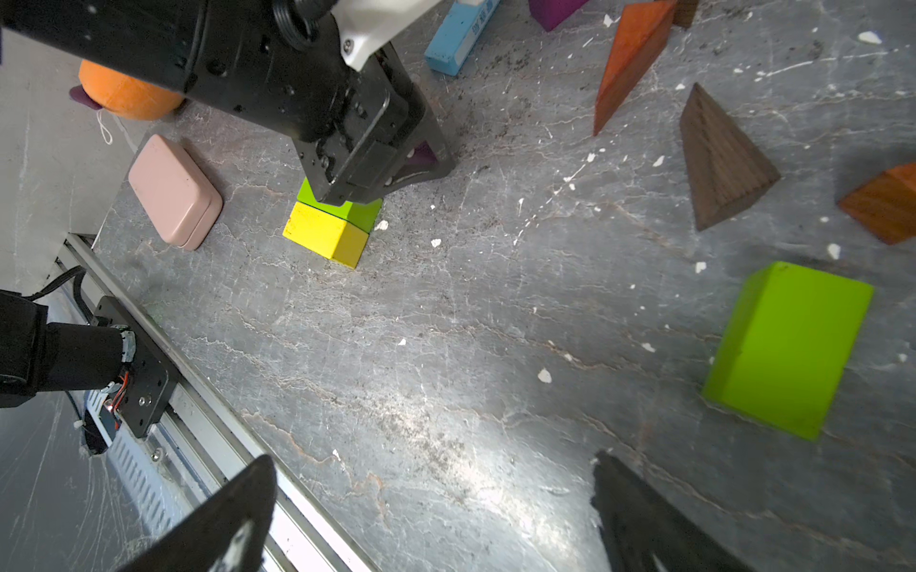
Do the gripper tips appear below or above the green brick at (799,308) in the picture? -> Below.
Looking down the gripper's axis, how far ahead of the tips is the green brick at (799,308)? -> 5.0 cm.
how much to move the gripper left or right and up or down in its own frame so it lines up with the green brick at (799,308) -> 14.3 cm right and 2.3 cm up.
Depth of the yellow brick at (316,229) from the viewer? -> 24.7 cm.
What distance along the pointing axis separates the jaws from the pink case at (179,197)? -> 27.8 cm.
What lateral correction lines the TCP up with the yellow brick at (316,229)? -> 9.8 cm left.
